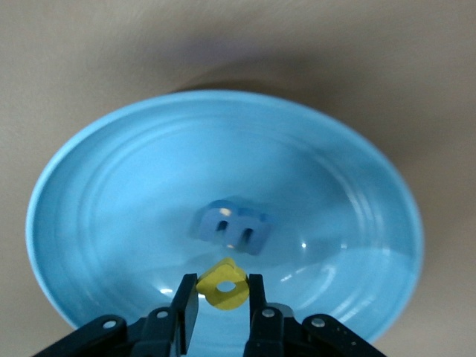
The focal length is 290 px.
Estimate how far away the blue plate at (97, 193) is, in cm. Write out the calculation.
Physical size: about 17.5 cm
Edge pixels: (29, 203), (420, 223)
Size in the image = sqrt((420 - 29)^2 + (223 - 203)^2) = 392 px
Distance = focal length * physical size / size in the image = 290 * 17.5 / 392 = 12.9 cm
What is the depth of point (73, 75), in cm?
12.5
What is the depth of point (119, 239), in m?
0.153
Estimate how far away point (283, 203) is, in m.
0.146
